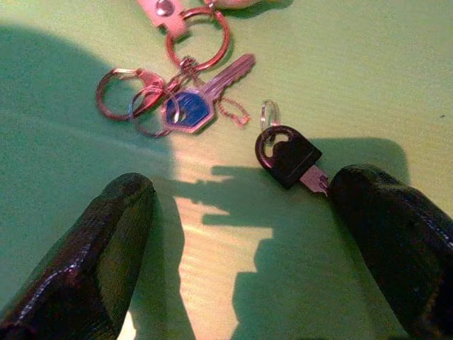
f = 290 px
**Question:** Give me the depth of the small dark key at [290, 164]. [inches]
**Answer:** 4.1 inches

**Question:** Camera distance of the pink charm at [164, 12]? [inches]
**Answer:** 4.6 inches

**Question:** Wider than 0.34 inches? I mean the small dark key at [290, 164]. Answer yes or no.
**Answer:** yes

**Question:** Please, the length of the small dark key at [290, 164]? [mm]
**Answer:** 32 millimetres

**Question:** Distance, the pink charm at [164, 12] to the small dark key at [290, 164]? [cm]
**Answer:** 8.0 centimetres

